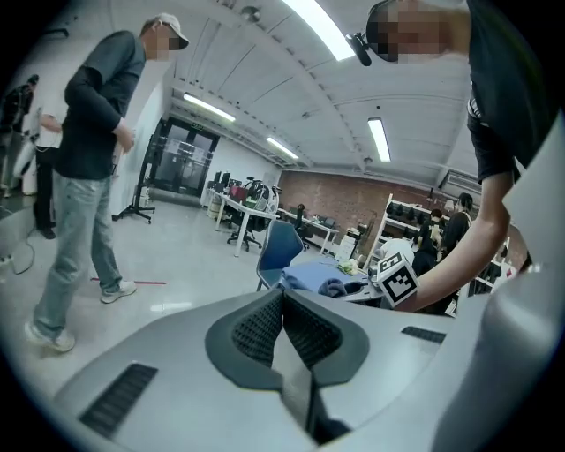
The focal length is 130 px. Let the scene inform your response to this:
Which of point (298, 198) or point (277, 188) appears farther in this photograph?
point (298, 198)

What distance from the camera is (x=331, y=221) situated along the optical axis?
396.1 centimetres

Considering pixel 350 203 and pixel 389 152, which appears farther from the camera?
pixel 350 203

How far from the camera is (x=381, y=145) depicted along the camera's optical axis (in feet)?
6.232

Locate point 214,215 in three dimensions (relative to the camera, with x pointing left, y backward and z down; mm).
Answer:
(2014, -3679, -237)

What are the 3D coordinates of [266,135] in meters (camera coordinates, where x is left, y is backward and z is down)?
(0.478, -3.475, -2.585)

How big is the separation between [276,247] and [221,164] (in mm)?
4877

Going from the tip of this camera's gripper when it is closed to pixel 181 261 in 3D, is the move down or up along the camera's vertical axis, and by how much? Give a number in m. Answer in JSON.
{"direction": "down", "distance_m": 0.409}

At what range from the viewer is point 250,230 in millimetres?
2642

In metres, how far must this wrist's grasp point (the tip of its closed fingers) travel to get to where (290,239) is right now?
1.079

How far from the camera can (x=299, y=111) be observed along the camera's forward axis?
7.784ft

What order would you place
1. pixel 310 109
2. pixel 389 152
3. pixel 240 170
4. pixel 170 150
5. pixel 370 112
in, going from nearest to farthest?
pixel 370 112 → pixel 310 109 → pixel 389 152 → pixel 170 150 → pixel 240 170

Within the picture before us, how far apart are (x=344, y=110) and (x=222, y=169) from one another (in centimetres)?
442.8

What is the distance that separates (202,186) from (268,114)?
133.81 inches

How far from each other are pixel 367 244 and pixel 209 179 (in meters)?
5.742

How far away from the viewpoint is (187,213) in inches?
130.21

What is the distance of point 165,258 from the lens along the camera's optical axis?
1.284 metres

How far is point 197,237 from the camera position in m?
2.152

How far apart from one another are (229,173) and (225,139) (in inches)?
101.73

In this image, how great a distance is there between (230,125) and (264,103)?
1621mm

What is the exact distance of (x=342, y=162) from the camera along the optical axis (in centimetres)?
409.4

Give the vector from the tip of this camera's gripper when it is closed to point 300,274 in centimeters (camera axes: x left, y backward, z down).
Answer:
(-8.4, -54.8, 20.5)

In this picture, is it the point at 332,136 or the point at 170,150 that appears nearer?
the point at 332,136

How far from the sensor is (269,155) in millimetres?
5294

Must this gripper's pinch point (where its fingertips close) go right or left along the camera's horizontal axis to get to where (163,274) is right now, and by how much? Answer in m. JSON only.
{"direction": "left", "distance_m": 1.227}

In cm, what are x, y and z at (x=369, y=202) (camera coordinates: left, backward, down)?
(-259.2, -356.0, -63.7)

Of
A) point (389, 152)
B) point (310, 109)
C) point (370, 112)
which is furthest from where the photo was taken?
point (389, 152)
